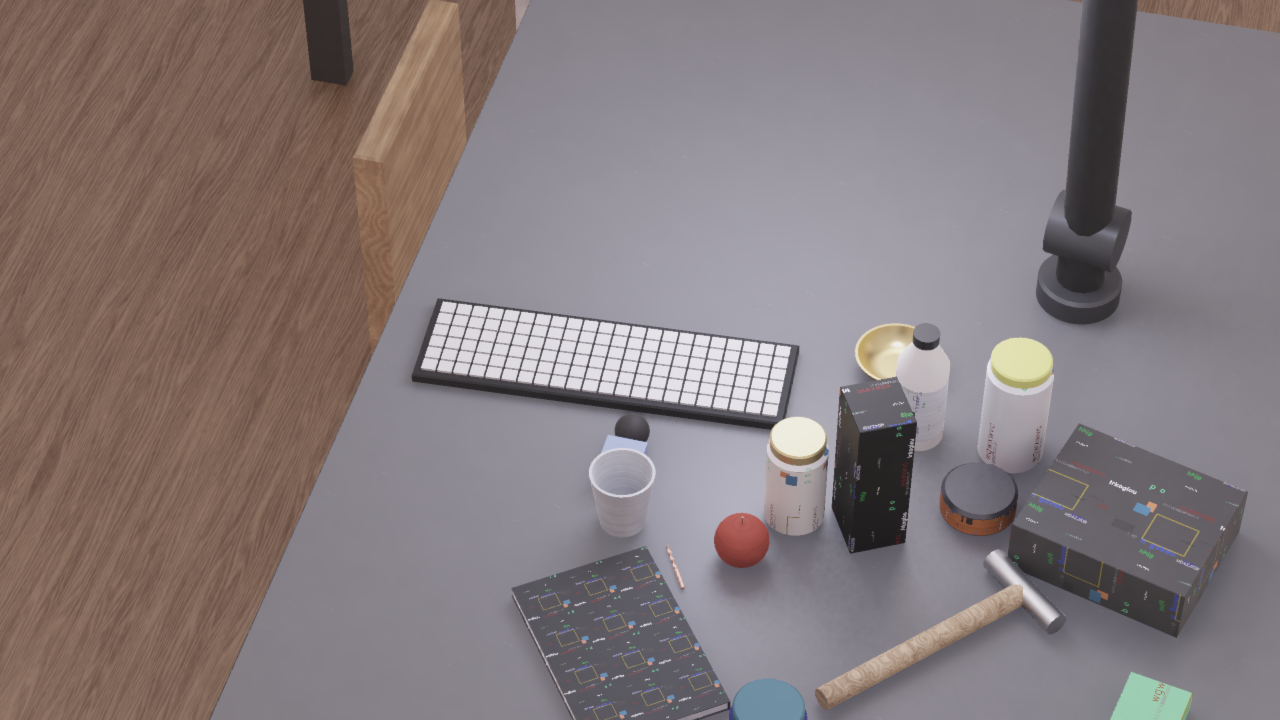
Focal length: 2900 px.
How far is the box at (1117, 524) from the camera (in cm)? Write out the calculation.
Actual span ≈ 21.0 cm
Opposite edges: (1035, 489), (1217, 567)
Apparent span = √((1217 - 1035)² + (567 - 489)²) = 198 px
Depth = focal length × actual span / apparent span = 2900 × 21.0 / 198 = 307.6 cm
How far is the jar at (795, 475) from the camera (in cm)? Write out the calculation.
Actual span ≈ 6.5 cm
Opposite edges: (766, 474), (826, 478)
Apparent span = √((826 - 766)² + (478 - 474)²) = 60 px
Depth = focal length × actual span / apparent span = 2900 × 6.5 / 60 = 314.2 cm
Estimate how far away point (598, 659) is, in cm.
305.2
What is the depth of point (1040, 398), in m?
3.168
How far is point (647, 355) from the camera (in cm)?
336.1
